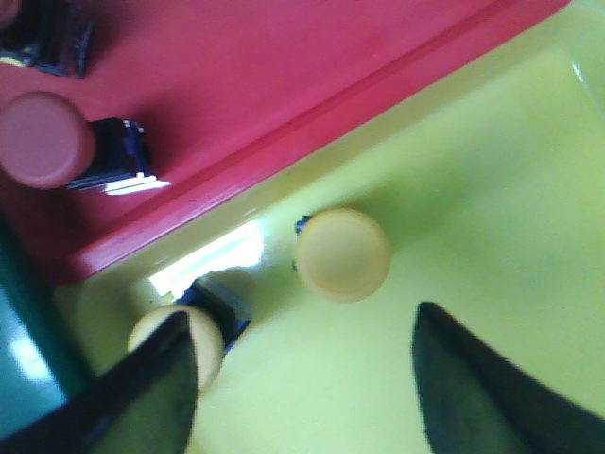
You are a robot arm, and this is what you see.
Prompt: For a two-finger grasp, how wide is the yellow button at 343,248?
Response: 3.9 centimetres

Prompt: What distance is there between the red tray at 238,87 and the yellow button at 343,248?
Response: 12.6 centimetres

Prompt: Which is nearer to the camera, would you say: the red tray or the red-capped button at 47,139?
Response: the red-capped button

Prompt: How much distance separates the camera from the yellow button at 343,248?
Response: 18.9 centimetres

